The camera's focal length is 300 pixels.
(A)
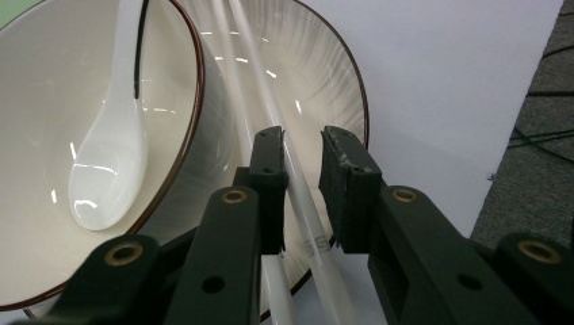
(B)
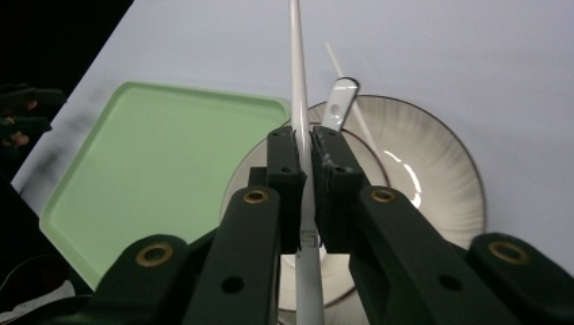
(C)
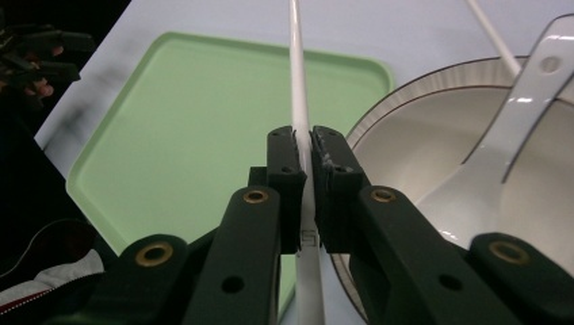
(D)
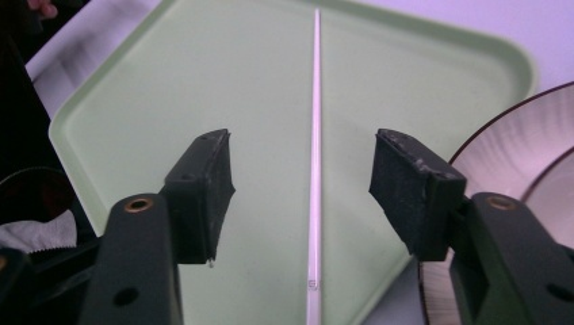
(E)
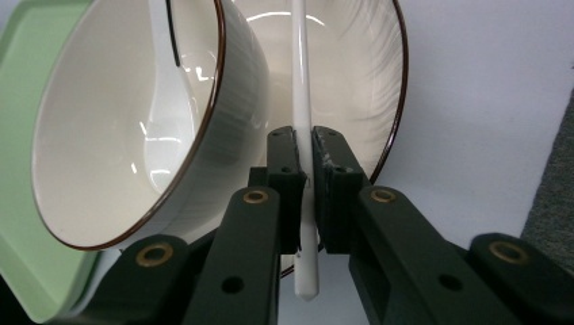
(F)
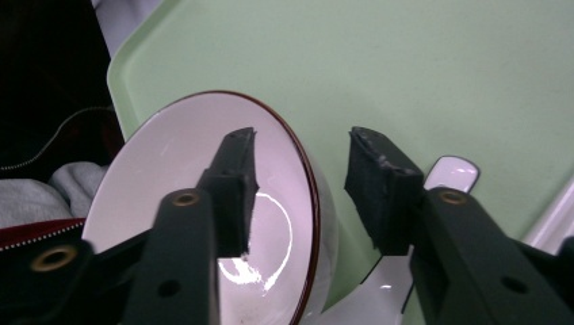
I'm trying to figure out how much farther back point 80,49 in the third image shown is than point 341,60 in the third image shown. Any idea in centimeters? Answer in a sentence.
It's 17.3 cm farther away.
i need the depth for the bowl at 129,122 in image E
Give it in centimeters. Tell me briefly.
Estimated at 15.8 cm.
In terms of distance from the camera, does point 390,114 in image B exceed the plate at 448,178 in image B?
yes
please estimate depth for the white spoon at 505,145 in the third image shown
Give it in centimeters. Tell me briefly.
Depth: 12.8 cm.
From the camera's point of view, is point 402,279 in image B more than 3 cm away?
yes
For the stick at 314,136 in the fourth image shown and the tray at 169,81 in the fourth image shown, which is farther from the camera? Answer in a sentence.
That would be the tray.
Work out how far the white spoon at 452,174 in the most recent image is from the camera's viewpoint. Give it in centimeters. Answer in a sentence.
That's 12.7 cm.
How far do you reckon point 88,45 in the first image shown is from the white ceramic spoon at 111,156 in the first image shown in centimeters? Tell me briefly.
Best guess: 4.9 cm.
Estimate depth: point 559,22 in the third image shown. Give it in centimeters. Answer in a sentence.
It's roughly 11.4 cm from the lens.
